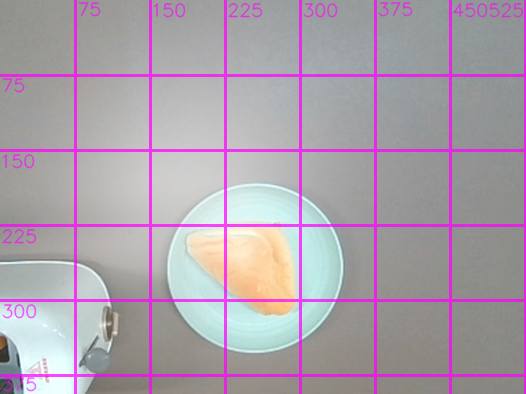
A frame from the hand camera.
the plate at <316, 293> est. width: 20.3 centimetres
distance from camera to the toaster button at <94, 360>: 49.8 centimetres
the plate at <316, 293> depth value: 62.0 centimetres
